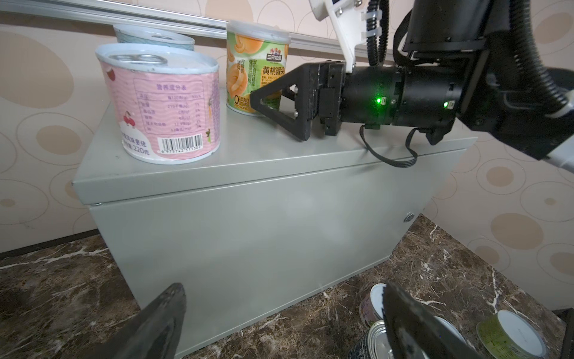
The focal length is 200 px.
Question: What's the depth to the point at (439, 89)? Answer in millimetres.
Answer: Close to 182 millimetres.

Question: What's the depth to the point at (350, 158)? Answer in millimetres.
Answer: Close to 228 millimetres.

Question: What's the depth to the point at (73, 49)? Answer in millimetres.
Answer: Close to 330 millimetres.

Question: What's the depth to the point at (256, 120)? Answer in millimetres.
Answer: Close to 240 millimetres.

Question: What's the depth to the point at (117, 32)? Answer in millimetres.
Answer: Close to 190 millimetres.

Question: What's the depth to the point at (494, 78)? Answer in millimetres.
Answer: Close to 162 millimetres.

